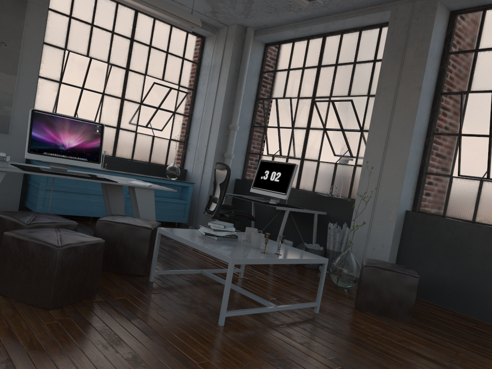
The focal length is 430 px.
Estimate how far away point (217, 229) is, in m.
3.44
